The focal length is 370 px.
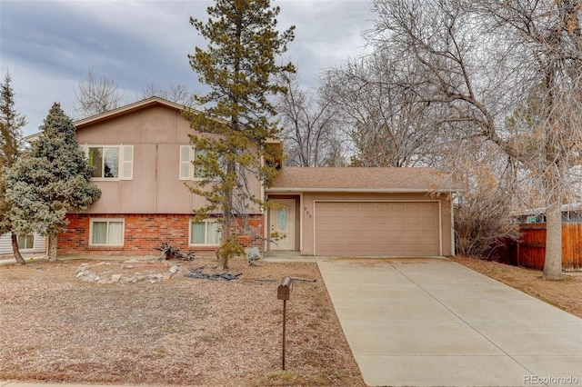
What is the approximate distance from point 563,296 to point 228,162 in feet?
27.4

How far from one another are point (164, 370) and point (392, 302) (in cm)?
467

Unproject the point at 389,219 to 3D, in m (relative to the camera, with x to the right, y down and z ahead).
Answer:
(3.59, 0.94, 13.61)

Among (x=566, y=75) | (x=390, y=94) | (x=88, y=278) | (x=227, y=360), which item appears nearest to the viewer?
(x=227, y=360)

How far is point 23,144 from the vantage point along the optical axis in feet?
55.5

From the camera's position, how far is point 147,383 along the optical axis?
12.5 ft

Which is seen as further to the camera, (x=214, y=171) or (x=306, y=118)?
(x=306, y=118)

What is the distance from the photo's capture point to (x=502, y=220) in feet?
42.1

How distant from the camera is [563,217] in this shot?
610 inches

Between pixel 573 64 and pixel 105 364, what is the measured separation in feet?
31.3

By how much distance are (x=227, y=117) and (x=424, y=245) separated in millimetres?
8416

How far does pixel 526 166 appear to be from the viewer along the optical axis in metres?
7.89

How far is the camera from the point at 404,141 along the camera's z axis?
10133 millimetres

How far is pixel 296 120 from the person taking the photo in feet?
89.0

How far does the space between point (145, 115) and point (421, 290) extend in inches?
404

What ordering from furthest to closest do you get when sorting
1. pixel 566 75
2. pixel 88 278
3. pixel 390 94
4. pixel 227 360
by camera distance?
pixel 390 94
pixel 88 278
pixel 566 75
pixel 227 360

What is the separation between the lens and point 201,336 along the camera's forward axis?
520cm

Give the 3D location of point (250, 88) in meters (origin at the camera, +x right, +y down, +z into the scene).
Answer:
(-1.01, -2.63, 9.38)

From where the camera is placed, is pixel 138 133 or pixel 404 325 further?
pixel 138 133

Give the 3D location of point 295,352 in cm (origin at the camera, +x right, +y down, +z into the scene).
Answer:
(5, 202, 472)

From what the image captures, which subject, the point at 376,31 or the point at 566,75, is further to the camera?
the point at 376,31

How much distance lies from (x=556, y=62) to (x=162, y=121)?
1111 centimetres

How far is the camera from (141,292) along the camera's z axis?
24.9ft
